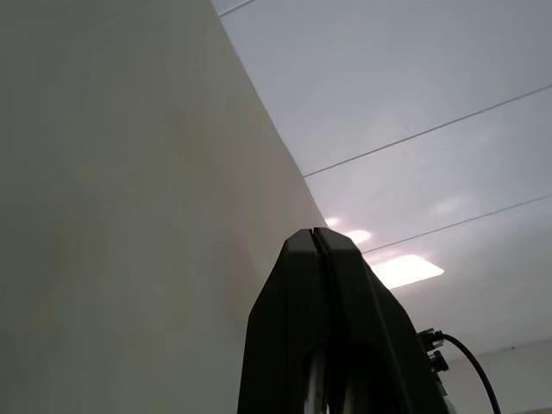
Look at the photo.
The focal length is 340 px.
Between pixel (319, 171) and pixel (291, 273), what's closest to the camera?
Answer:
pixel (291, 273)
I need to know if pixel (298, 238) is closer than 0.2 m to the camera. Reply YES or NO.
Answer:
YES.
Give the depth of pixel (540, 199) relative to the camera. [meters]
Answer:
0.834
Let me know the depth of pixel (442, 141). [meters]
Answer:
0.729
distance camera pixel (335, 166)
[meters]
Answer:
0.760
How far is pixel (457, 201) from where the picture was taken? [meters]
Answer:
0.837
